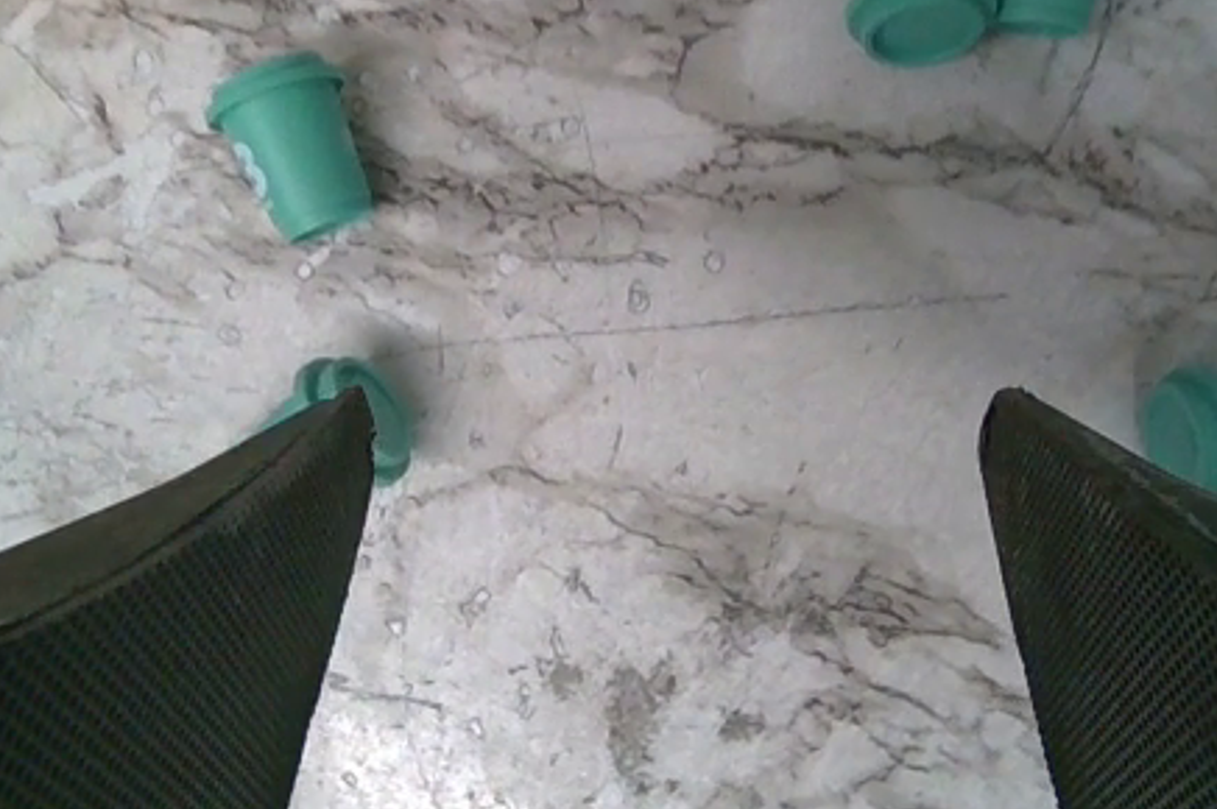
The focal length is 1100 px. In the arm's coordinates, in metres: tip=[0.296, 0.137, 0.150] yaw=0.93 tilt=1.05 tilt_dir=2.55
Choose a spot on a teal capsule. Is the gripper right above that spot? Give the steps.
Teal capsule: pixel (291, 143)
Going straight down, the gripper lands at: (721, 454)
Gap right in the image: about -0.105 m
Gap up in the image: about 0.077 m
Image right, in the arm's axes = (cos(yaw), sin(yaw)) = (cos(0.93), sin(0.93)) = (0.598, 0.802)
Image up, in the arm's axes = (-sin(yaw), cos(yaw)) = (-0.802, 0.598)
Move = gap right * image right + gap up * image up = -0.105 * (0.598, 0.802) + 0.077 * (-0.802, 0.598) = (-0.125, -0.038) m
Goal = tip + move = (0.296, 0.137) + (-0.125, -0.038) = (0.171, 0.099) m
Length of the move = sqrt((-0.125)^2 + (-0.038)^2) = 0.131 m
Lined up (within 0.02 m)? 0.131 >= 0.02, so no
